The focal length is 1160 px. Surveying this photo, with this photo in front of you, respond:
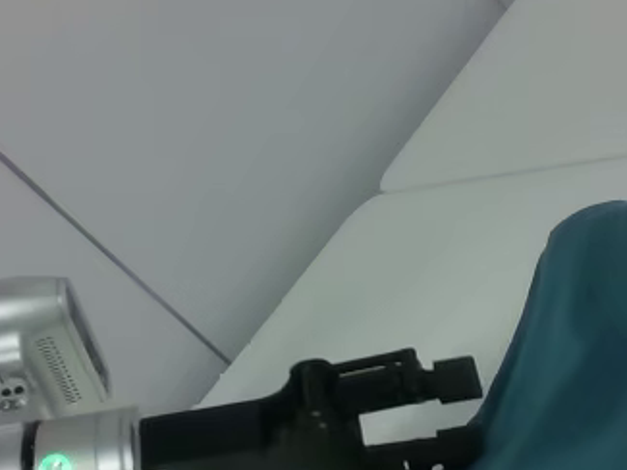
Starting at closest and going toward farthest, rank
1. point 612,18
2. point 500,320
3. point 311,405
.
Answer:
point 311,405
point 500,320
point 612,18

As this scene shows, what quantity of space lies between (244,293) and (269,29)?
21.1 centimetres

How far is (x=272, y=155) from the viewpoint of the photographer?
3.103 ft

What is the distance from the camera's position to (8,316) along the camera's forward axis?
54.1 cm

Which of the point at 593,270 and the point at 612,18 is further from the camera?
the point at 612,18

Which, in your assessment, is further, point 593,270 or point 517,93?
point 517,93

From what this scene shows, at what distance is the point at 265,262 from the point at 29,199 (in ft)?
0.635

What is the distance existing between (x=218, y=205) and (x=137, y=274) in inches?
3.37

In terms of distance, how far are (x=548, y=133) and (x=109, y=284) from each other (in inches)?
13.82

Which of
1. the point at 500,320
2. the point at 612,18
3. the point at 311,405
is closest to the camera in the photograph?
the point at 311,405

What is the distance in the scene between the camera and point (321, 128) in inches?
37.84

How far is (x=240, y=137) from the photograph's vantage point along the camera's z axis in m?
0.934

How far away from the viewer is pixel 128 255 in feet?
2.960

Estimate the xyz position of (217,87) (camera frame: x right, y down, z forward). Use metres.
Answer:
(-0.076, -0.115, 0.924)

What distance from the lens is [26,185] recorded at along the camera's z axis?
0.872m

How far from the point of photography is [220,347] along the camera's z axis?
93.1cm

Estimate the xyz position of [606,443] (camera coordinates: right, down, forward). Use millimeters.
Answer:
(120, 86, 478)

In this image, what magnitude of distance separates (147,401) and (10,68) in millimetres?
271

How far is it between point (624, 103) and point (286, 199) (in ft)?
1.044

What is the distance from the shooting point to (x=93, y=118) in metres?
0.888

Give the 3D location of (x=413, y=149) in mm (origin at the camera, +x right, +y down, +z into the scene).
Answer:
(79, -68, 933)

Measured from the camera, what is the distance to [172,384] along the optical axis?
91.4cm

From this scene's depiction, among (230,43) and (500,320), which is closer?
(500,320)
